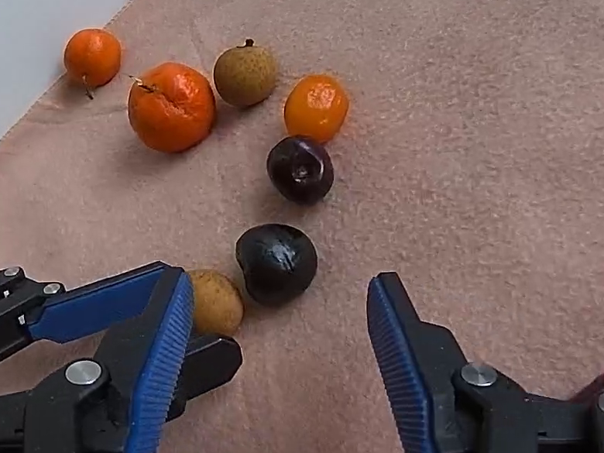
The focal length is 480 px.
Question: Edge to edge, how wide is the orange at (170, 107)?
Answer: Approximately 4.0 cm.

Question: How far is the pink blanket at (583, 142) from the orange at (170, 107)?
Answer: Approximately 16.6 cm.

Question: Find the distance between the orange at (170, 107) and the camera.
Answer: Approximately 20.5 cm.

